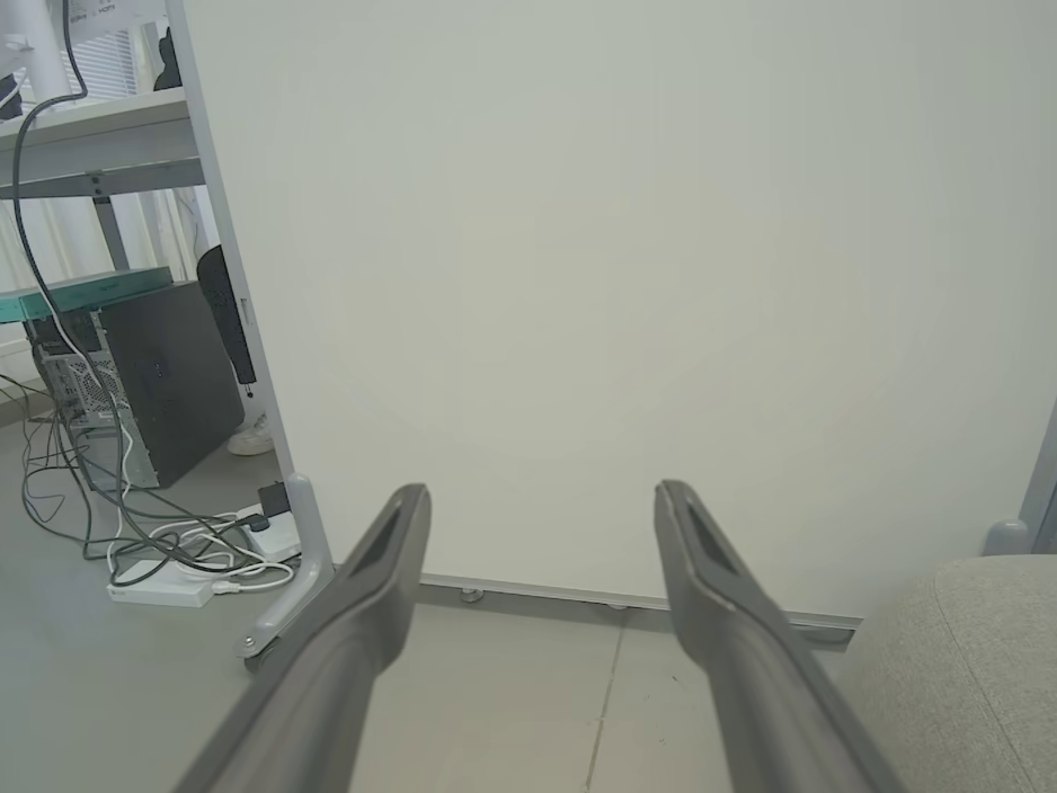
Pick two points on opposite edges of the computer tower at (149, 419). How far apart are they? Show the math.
True size ~ 44.4 cm
Endpoints: (116, 303), (168, 485)
Size in pixels = sqrt((168 - 116)**2 + (485 - 303)**2) = 189 px
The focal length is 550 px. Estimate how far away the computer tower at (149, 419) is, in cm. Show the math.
Distance = focal length * true size / size in pixels = 550 * 44.4 / 189 = 129.2 cm
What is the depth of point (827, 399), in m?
0.60
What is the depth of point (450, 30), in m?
0.54
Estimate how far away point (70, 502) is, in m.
1.28
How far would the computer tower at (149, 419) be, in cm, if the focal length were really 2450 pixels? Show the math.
Distance = focal length * true size / size in pixels = 2450 * 44.4 / 189 = 575.6 cm
